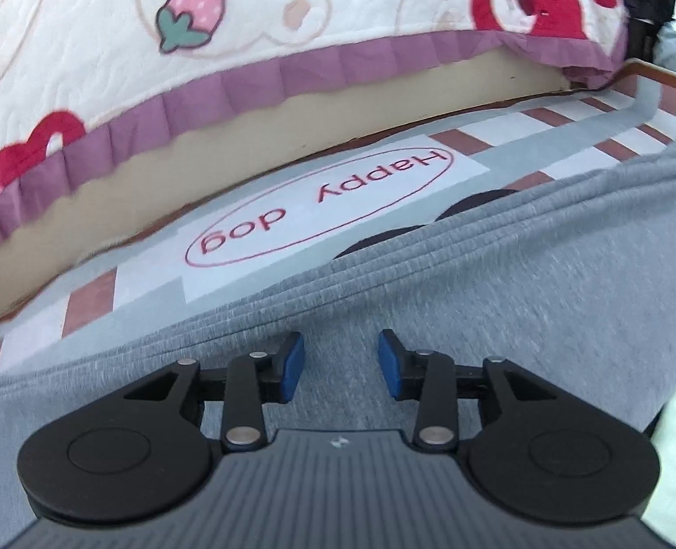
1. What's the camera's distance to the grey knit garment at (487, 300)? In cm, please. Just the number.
15.5
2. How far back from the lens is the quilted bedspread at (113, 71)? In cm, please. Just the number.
20.2
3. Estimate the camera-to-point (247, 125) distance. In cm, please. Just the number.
29.3
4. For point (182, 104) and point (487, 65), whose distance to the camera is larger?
point (487, 65)
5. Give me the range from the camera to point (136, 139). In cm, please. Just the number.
25.5
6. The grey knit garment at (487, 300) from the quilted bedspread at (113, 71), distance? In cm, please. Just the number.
34.6
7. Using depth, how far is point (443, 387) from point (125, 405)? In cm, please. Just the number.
8.3
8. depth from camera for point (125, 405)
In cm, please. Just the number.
6.4
